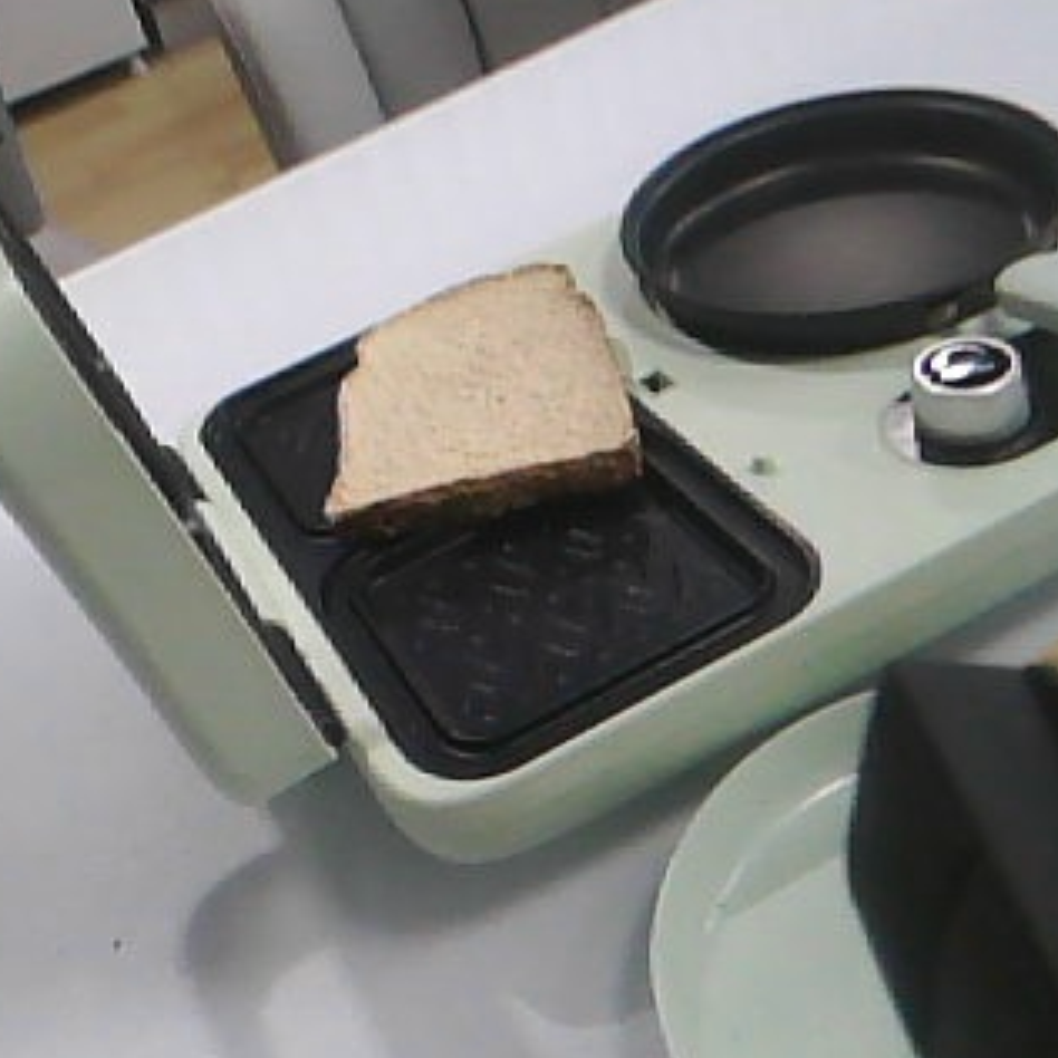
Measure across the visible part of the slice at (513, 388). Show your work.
Real span: about 10.0 cm
Edges: (341, 430), (617, 364)
Span in the image = sqrt((617 - 341)^2 + (430 - 364)^2) = 284 px
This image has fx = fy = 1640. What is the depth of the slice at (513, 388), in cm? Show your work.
Distance from the camera = focal length * real span / span in the image = 1640 * 10.0 / 284 = 57.7 cm
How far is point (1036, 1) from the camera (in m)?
0.881
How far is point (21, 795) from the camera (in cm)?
58.2
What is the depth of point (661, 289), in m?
0.591
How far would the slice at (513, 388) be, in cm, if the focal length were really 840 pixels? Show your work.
Distance from the camera = focal length * real span / span in the image = 840 * 10.0 / 284 = 29.6 cm
